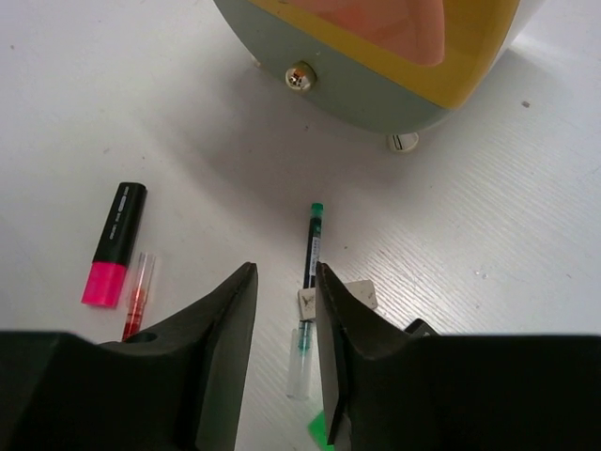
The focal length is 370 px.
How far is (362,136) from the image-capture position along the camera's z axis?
1.033ft

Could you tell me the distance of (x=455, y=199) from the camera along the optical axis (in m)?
0.287

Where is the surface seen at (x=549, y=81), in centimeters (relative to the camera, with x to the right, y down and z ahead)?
(21.5, -12.9, 31.3)

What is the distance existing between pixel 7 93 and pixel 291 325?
1.270 feet

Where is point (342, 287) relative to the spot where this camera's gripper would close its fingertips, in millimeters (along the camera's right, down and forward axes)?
(19, 1, -34)

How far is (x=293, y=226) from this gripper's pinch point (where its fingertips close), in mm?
146

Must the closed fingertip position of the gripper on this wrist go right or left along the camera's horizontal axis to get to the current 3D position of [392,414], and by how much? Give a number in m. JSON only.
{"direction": "right", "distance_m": 0.016}

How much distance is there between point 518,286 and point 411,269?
0.246 feet

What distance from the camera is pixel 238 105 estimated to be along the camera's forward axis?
1.121ft

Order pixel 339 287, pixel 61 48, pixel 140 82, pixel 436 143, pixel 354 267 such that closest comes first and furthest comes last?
pixel 339 287, pixel 354 267, pixel 436 143, pixel 140 82, pixel 61 48

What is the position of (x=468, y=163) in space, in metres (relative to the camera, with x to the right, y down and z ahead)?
(0.135, -0.054, 0.296)

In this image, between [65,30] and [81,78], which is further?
[65,30]

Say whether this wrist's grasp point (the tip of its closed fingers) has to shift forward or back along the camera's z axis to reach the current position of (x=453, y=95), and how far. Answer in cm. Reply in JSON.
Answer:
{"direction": "forward", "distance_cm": 4.6}

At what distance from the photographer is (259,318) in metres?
0.273

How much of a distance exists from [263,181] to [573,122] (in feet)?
0.852

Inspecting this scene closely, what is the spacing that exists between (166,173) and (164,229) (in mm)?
54

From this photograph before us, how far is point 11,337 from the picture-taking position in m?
0.034

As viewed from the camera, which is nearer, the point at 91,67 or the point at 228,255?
the point at 228,255

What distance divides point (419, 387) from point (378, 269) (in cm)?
24.8

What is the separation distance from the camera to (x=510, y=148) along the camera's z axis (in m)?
0.296

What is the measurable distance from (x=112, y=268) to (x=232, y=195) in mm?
110

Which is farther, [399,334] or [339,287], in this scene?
[339,287]

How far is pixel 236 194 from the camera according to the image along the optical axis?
1.018 ft

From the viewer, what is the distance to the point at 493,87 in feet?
1.041

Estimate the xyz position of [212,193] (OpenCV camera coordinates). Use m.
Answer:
(-0.075, -0.032, 0.313)

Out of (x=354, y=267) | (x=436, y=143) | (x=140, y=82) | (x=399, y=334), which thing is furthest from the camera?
(x=140, y=82)

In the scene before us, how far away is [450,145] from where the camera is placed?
0.303 m
